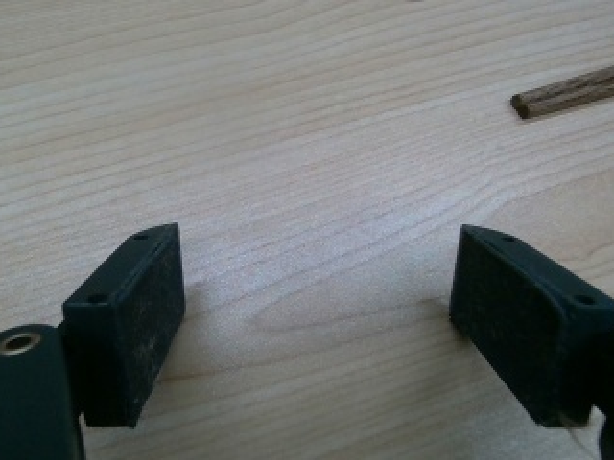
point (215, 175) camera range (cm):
12.5
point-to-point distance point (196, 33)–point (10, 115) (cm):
7.1
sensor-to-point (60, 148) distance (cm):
12.4
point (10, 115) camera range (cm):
12.9
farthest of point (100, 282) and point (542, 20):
point (542, 20)
